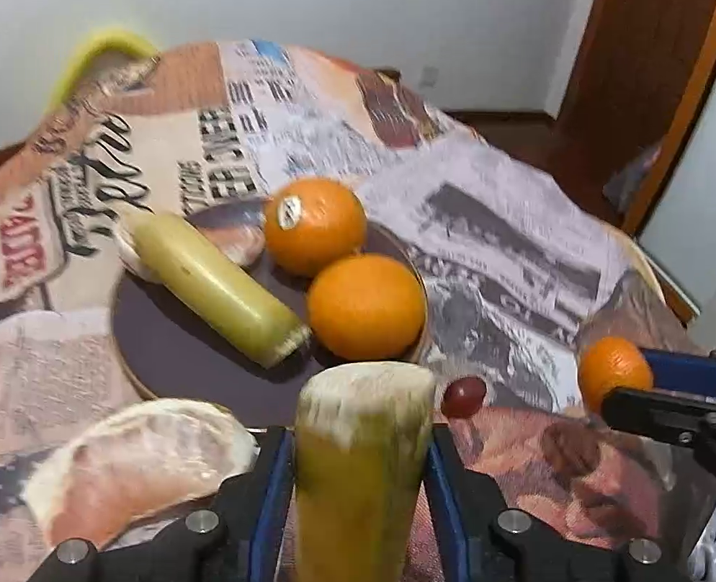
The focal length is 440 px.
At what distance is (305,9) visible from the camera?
1324mm

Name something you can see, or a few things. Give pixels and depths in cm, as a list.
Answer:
- wooden door (663,20): 134.9 cm
- peeled pomelo segment (144,474): 16.1 cm
- yellow-green corn cob (356,488): 9.6 cm
- red grape (464,395): 22.2 cm
- dark plate (187,337): 24.2 cm

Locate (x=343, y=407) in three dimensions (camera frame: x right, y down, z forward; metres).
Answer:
(-0.003, 0.026, 0.096)

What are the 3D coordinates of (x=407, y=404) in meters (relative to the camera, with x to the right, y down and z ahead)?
(0.011, 0.025, 0.097)

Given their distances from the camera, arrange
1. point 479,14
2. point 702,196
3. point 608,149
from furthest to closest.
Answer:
1. point 608,149
2. point 479,14
3. point 702,196

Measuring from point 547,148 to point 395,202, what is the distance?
2.021 meters

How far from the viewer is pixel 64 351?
0.221 m

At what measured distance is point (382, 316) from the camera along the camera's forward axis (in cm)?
22.3

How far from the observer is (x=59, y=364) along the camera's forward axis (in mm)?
213

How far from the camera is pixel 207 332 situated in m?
0.249

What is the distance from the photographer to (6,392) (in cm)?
18.9

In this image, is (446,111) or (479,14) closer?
(479,14)

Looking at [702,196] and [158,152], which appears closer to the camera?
[158,152]

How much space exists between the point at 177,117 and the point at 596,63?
213.7 centimetres

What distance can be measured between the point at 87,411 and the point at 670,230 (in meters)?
1.531

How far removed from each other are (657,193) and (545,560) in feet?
4.898

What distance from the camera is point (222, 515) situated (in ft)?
0.255

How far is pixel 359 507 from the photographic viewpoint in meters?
0.097
